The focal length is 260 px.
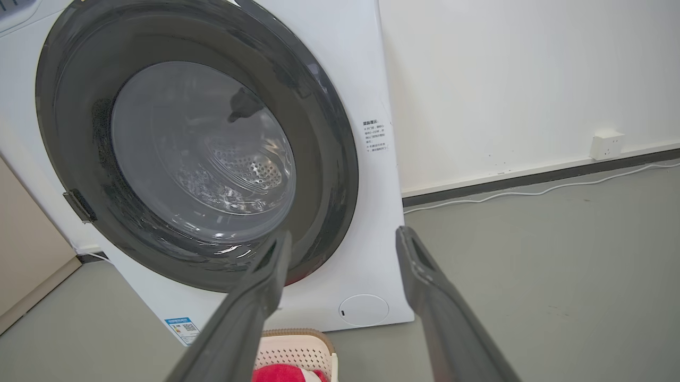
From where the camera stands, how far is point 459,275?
0.66m

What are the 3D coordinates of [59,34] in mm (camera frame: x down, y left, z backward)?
(-191, 340, -291)

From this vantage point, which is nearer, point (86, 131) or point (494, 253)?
point (86, 131)

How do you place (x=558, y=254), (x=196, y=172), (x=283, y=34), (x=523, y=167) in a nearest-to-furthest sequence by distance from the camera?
(x=283, y=34) < (x=196, y=172) < (x=558, y=254) < (x=523, y=167)

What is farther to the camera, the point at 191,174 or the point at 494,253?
the point at 494,253

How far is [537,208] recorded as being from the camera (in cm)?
79.6

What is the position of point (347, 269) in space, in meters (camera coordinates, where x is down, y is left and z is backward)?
(0.161, -0.019, -0.529)

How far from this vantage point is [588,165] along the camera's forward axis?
2.855 feet

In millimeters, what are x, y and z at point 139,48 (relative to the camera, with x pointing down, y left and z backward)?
(-181, 250, -316)

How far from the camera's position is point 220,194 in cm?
45.4

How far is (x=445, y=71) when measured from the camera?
0.71 m

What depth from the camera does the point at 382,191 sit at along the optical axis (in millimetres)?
439

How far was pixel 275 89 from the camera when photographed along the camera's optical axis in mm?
320

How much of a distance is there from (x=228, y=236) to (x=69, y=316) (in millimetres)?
906

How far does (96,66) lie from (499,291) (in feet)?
2.79

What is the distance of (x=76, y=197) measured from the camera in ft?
1.34

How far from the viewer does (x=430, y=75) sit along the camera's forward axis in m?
0.71

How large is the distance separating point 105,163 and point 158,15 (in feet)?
0.89

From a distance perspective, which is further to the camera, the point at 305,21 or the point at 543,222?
the point at 543,222

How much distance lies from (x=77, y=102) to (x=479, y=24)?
2.781 ft

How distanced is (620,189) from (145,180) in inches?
49.39

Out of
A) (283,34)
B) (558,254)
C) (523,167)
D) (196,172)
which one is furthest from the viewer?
(523,167)

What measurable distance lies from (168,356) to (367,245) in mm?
589
